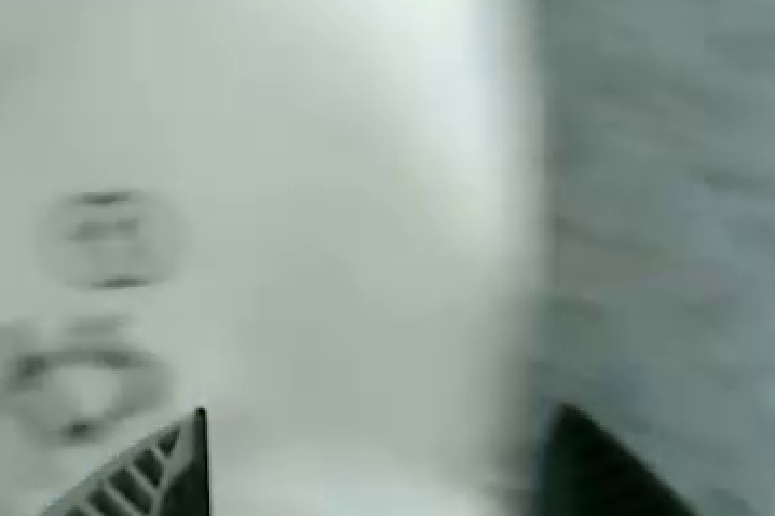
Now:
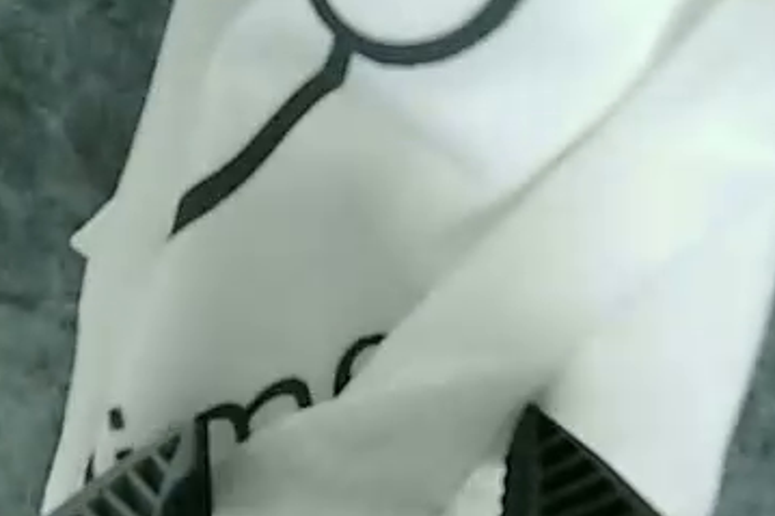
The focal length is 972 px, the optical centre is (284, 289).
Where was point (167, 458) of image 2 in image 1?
on the gripper
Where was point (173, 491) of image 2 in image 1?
on the gripper
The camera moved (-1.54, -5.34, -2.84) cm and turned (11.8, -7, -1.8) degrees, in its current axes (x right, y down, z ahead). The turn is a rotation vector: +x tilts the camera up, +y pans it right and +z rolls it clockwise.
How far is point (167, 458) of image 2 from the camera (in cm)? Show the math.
Same point in image 1: it moves with the camera, so can't triangulate
Depth by eye ≈ 12.3 cm
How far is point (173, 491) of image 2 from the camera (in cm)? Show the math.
Same point in image 1: it moves with the camera, so can't triangulate
Depth by eye ≈ 11.4 cm
